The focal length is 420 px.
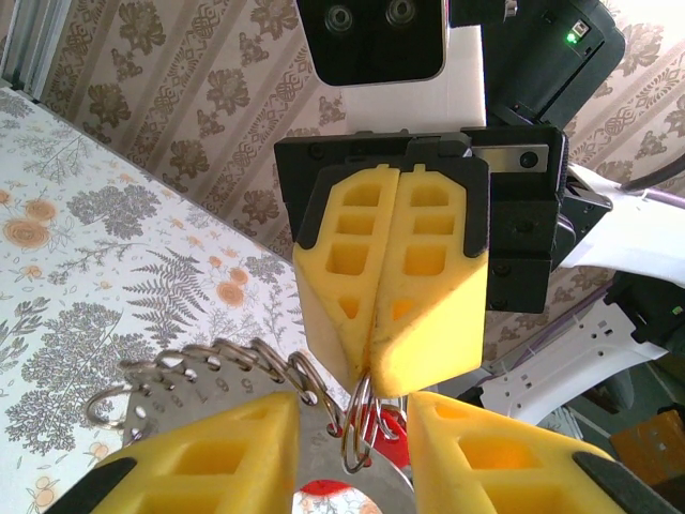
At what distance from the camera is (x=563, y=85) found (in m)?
0.200

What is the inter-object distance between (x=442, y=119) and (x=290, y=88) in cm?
52.5

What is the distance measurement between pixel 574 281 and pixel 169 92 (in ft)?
2.560

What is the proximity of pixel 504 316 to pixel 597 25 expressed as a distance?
735 mm

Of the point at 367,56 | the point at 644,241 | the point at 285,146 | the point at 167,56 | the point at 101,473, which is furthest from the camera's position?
the point at 167,56

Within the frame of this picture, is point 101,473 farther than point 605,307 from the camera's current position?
No

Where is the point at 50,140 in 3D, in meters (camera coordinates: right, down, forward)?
(-0.394, -0.156, 0.550)

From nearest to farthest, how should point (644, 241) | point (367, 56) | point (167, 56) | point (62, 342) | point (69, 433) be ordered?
point (367, 56) → point (644, 241) → point (69, 433) → point (62, 342) → point (167, 56)

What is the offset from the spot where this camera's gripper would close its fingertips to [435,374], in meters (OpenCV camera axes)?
(0.019, -0.007, 0.005)

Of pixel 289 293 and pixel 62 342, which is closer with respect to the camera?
pixel 62 342

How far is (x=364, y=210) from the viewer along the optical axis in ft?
0.380

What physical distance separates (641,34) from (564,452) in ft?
2.298

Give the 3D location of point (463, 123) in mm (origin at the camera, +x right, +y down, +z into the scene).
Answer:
(43, -49, 152)

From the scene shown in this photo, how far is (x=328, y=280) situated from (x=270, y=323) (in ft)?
1.646

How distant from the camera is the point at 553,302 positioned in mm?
820

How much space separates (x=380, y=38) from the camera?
12.4 cm

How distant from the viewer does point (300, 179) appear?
15.6 centimetres

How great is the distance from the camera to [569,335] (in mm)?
460

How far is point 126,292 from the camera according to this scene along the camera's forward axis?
47.1cm

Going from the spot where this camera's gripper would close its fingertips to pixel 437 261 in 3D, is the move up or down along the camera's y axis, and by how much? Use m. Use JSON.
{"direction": "up", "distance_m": 0.033}

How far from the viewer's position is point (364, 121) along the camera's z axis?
0.158 meters

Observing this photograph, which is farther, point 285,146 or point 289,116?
point 289,116

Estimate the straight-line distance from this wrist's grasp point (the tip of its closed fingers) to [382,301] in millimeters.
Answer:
25

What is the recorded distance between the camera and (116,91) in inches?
25.12

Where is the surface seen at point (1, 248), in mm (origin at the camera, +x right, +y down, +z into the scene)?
(-346, -9, 414)

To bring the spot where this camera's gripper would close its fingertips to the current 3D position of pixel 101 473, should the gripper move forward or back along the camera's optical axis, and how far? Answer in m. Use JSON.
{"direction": "back", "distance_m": 0.033}

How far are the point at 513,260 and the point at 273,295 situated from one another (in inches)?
20.17
